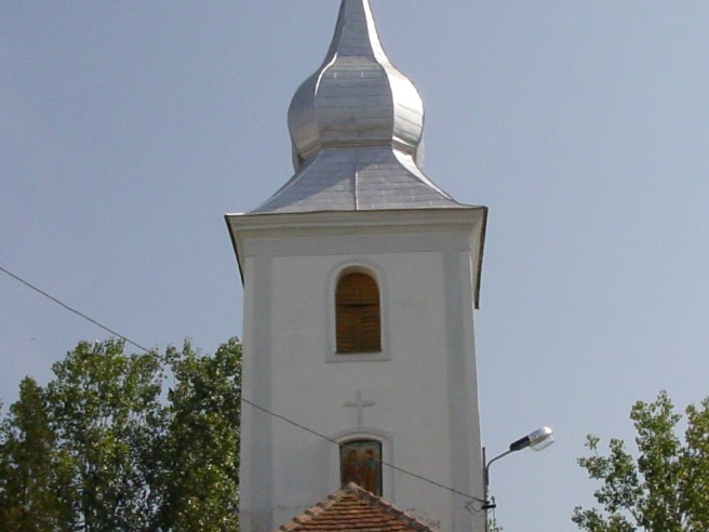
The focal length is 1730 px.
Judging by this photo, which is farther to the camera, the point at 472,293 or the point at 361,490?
the point at 472,293

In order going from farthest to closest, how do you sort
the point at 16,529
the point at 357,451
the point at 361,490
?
the point at 16,529
the point at 357,451
the point at 361,490

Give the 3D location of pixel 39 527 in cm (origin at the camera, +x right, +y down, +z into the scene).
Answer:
(-768, 636, 4213)

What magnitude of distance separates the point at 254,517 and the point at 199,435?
16666 mm

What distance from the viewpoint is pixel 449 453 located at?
106ft

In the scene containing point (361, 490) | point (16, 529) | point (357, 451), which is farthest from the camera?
point (16, 529)

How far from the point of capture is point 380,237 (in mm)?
34540

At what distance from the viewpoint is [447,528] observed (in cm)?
3179

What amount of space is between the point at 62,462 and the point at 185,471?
13.2ft

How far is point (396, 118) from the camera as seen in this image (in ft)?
123

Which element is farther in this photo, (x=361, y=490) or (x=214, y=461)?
(x=214, y=461)

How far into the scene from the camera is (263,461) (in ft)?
107

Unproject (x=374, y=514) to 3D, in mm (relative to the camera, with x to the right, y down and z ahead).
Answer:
(306, 3807, 26514)

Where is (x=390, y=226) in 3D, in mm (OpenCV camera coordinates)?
(720, -784, 34480)

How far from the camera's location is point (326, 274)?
112ft

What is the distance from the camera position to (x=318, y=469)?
3242 centimetres

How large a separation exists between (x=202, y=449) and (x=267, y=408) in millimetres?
15630

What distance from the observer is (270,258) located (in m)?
34.4

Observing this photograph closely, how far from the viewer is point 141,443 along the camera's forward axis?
4896cm

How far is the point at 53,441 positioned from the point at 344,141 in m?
14.1

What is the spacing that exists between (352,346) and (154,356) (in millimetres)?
18235

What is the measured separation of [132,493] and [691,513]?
1541 centimetres

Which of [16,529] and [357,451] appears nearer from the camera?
[357,451]
